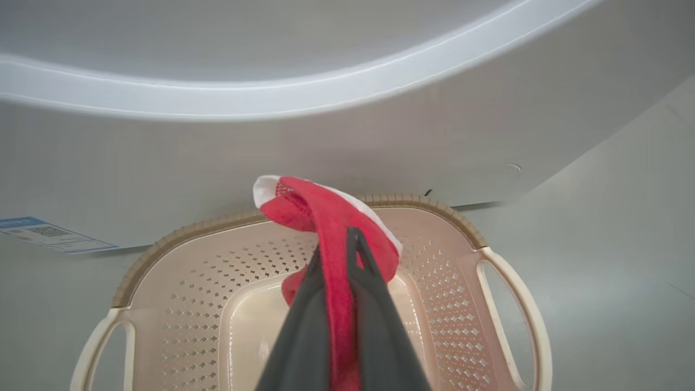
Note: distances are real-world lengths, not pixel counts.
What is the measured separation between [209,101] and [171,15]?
0.140 feet

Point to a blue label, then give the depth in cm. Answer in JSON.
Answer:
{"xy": [49, 234], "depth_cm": 25.9}

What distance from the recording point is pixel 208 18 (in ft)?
0.394

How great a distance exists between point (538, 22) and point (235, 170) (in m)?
0.220

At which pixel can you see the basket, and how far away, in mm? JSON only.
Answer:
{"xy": [179, 234], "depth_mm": 213}

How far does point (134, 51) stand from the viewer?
0.405 feet

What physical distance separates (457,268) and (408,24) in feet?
0.575

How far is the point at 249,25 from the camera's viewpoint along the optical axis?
12.6 cm

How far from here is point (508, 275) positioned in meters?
0.169

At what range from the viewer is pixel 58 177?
179 millimetres

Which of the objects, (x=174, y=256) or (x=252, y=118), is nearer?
(x=252, y=118)

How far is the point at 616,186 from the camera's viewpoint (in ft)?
1.338

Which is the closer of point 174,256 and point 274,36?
point 274,36

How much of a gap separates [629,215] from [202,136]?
0.580m

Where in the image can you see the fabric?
(326, 212)

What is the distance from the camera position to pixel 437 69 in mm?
155

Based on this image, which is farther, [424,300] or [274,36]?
[424,300]

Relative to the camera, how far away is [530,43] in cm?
14.8

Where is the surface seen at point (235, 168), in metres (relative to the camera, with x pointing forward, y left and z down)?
(0.212, 0.089, -0.035)

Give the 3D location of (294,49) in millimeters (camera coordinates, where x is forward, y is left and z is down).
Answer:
(137, 27, -86)
